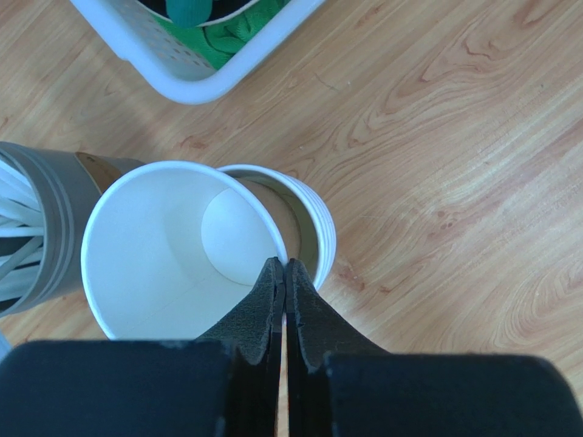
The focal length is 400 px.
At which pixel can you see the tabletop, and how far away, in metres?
[487,182], 0.316 metres

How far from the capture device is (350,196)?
335 millimetres

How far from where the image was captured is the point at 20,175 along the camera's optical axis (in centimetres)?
21.5

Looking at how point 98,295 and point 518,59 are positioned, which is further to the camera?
point 518,59

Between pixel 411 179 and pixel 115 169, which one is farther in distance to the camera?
pixel 411 179

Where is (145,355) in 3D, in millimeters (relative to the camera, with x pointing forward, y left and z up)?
(32, 12, -11)

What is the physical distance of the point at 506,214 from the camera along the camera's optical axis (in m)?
0.32

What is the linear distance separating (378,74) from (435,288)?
18.4cm

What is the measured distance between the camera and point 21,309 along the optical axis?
0.762 feet

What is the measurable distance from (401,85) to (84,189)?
0.819ft

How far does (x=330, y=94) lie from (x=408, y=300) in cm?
18.6

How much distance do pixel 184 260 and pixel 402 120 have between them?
0.22m

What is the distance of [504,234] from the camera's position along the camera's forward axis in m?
0.32

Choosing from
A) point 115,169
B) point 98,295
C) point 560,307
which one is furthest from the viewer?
point 560,307

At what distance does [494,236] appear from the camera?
31.9 cm

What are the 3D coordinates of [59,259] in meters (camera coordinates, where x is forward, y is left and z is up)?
(0.224, 0.133, -0.024)

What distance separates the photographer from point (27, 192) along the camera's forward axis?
0.23 meters

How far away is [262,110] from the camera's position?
13.47 inches

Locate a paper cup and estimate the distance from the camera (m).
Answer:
(158, 255), 0.175 m
